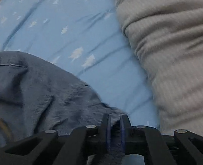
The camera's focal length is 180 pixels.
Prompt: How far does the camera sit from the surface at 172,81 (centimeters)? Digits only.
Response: 24.1

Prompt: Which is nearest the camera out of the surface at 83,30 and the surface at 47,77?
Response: surface at 47,77

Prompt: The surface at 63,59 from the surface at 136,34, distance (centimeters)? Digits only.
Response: 20.5

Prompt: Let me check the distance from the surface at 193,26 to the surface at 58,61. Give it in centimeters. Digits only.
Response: 31.5

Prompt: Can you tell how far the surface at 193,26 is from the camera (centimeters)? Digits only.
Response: 23.8

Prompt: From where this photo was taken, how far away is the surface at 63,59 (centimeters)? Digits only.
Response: 44.1

